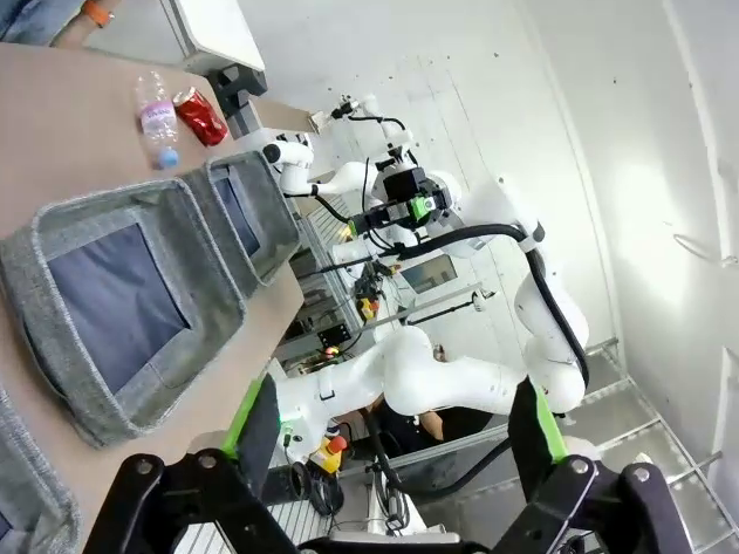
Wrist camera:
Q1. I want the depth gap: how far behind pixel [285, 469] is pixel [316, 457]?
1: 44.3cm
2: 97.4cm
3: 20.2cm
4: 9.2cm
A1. 3: 20.2cm

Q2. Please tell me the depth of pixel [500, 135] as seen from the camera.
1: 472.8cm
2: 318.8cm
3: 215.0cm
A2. 2: 318.8cm

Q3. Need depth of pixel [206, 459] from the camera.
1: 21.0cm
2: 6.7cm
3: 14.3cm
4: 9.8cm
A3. 4: 9.8cm

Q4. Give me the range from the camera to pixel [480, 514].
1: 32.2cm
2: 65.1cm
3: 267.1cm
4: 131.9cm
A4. 3: 267.1cm

